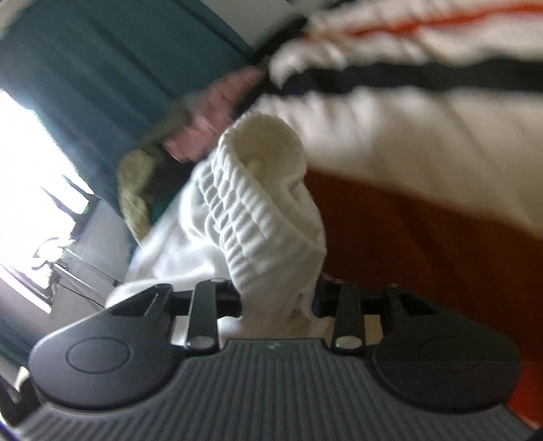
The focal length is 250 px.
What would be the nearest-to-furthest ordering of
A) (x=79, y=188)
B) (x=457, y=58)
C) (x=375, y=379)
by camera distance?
1. (x=375, y=379)
2. (x=457, y=58)
3. (x=79, y=188)

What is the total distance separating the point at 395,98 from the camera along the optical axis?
0.703 feet

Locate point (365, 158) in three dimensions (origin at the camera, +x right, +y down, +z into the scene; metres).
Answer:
(0.078, -0.048, 0.208)

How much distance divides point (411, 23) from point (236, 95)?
0.93 meters

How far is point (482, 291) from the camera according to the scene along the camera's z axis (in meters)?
0.09

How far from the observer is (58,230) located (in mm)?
1329

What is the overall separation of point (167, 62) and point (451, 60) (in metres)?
1.67

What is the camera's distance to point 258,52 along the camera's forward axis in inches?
56.61

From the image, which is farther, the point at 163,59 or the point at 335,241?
the point at 163,59

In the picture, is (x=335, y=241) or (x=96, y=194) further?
(x=96, y=194)

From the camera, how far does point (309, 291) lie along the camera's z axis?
0.10 metres

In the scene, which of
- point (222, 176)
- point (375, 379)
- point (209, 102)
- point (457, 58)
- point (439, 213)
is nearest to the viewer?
point (375, 379)

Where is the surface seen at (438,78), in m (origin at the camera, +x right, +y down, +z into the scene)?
(0.160, -0.132, 0.184)

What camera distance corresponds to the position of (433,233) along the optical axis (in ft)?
0.42

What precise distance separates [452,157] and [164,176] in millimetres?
1206

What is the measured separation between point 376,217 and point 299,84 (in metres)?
0.32

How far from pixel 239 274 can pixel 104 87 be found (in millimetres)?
1719

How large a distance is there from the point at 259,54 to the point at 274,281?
1718 mm

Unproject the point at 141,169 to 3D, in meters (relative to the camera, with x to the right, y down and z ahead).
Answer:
(-0.707, -0.231, 1.183)

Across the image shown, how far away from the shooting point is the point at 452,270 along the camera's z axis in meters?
0.11

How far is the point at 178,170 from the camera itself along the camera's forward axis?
1.13m

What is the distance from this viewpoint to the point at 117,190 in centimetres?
130.7

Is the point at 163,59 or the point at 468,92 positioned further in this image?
the point at 163,59
